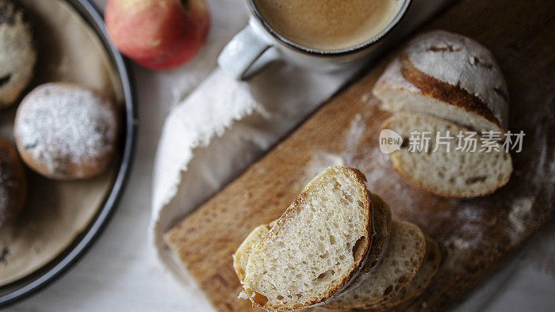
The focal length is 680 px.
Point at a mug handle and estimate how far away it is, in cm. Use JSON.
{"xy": [243, 53], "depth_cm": 43.1}
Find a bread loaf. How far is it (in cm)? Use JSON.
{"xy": [447, 82], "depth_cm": 42.9}
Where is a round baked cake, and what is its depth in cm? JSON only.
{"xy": [66, 131], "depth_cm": 47.3}
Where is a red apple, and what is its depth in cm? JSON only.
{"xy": [157, 18], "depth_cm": 46.3}
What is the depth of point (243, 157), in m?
0.50
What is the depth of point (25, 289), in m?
0.47
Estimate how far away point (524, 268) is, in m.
0.48
